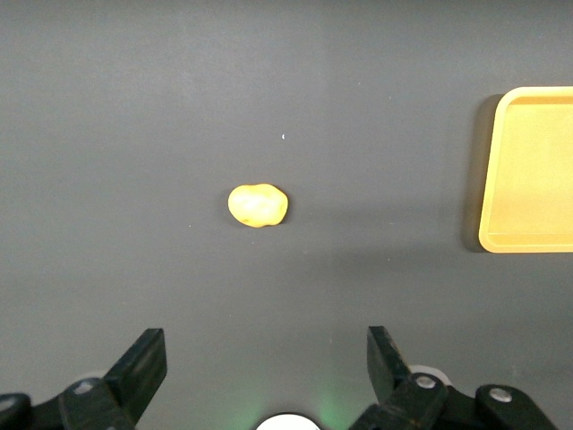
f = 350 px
Relative to the TCP, is the pale yellow potato off to the right? Answer: no
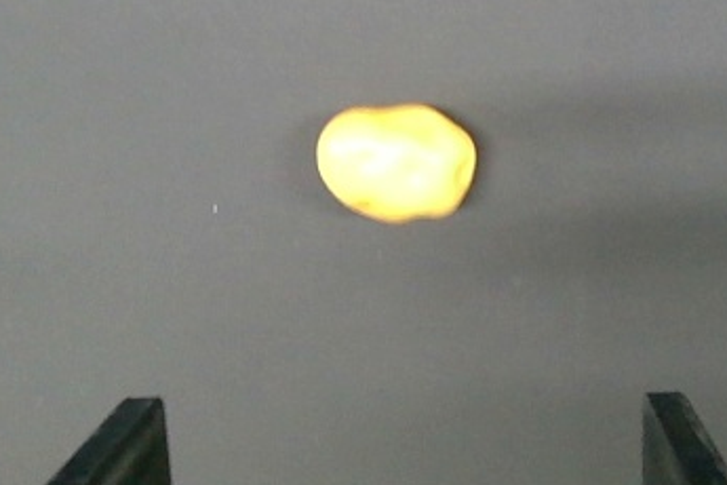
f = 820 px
Relative to the TCP, is the pale yellow potato off to the right? Answer: no
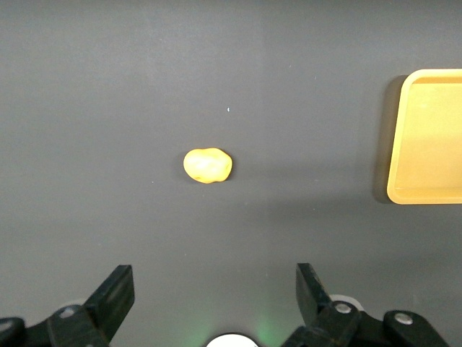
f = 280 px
Relative to the TCP, is the pale yellow potato off to the right? Answer: no
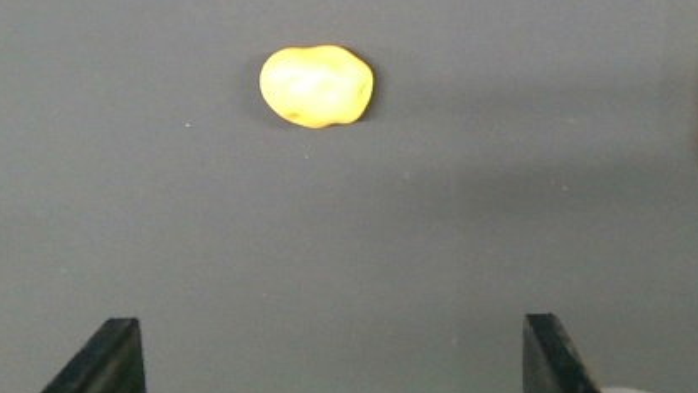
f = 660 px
Relative to the TCP, is the pale yellow potato off to the right? Answer: no
